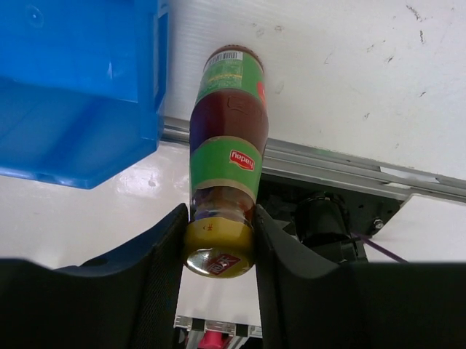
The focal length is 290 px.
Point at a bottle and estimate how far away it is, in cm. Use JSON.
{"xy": [228, 126], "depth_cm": 15.9}
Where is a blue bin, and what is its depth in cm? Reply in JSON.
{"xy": [83, 62], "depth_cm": 25.5}
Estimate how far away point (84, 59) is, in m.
0.254
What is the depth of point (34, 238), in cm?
46.1
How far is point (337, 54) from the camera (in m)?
0.242
